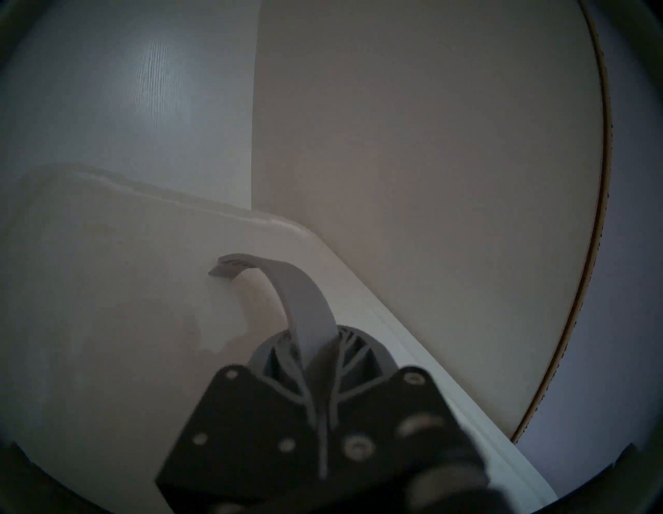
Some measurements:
Q: Range to pixel 567,365, in inches? No need to be exact.
A: The distance between the lens and pixel 567,365 is 5 inches.
Q: Range to pixel 191,142, in inches? No need to be exact.
A: The distance between the lens and pixel 191,142 is 17 inches.
Q: Range to pixel 167,153, in inches? No need to be exact.
A: The distance between the lens and pixel 167,153 is 16 inches.
Q: Range to pixel 306,330, in inches? No need to be exact.
A: The distance between the lens and pixel 306,330 is 4 inches.
Q: Range to pixel 544,259, in inches? No need to be exact.
A: The distance between the lens and pixel 544,259 is 5 inches.
